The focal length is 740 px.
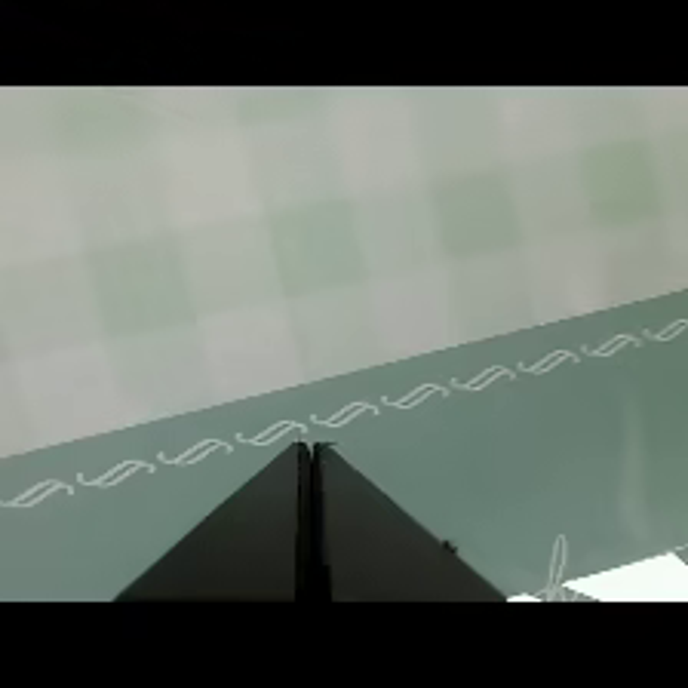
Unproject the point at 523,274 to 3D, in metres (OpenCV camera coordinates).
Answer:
(0.100, -0.040, 0.363)

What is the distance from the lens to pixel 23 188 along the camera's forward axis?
1.011 ft

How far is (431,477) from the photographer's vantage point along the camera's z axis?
357 mm

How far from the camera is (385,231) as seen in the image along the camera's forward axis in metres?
0.346

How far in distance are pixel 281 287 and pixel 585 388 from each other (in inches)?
6.43

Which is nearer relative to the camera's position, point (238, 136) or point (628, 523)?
point (238, 136)

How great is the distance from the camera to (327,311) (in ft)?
1.120

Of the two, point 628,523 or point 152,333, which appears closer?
point 152,333

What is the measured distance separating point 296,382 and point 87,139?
13.9 centimetres

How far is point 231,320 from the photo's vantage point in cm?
33.2

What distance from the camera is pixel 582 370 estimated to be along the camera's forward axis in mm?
372

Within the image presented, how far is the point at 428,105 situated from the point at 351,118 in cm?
3.8

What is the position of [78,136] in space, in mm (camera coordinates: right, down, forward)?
(-102, -93, 311)

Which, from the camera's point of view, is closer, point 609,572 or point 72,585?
point 72,585

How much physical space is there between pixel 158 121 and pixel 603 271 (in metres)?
0.228

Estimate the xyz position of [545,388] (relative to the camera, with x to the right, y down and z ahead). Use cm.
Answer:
(11.2, 1.6, 36.8)

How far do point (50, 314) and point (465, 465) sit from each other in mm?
204

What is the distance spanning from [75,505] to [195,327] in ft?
0.307

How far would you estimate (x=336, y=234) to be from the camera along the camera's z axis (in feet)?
1.117

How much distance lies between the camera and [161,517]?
0.330m

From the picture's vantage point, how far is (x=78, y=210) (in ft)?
1.030
